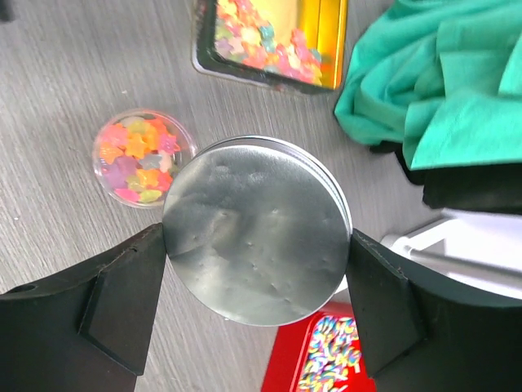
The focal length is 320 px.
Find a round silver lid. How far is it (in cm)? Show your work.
Location: (258, 226)
Edge pixels: (163, 219), (348, 242)
Apparent span = sqrt((348 - 163)^2 + (242 - 219)^2) = 186 px
Real span ≈ 7.9 cm
Depth = focal length * real span / apparent span = 320 * 7.9 / 186 = 13.6 cm
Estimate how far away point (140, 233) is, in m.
0.128
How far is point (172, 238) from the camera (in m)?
0.142
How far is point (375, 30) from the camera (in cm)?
43.5
